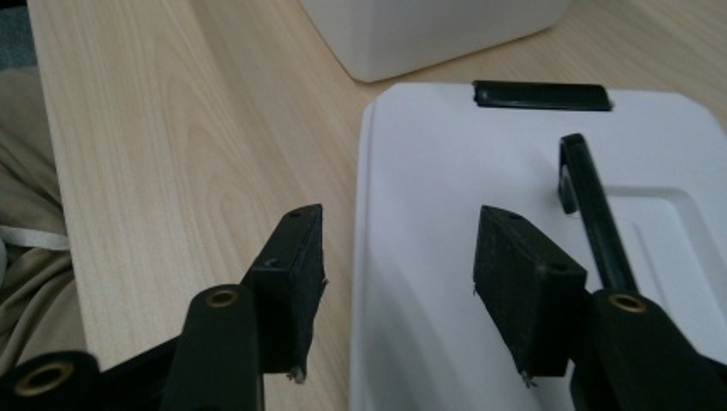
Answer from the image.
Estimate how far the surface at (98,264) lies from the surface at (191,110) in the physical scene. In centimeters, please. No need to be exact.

9 cm

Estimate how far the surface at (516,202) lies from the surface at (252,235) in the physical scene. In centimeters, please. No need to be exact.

12 cm

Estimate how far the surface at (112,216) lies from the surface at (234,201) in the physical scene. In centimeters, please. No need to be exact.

6 cm

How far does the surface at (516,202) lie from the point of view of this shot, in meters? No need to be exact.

0.16 m

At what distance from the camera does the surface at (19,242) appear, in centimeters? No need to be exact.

27 cm

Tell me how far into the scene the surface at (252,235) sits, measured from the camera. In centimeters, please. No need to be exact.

18 cm

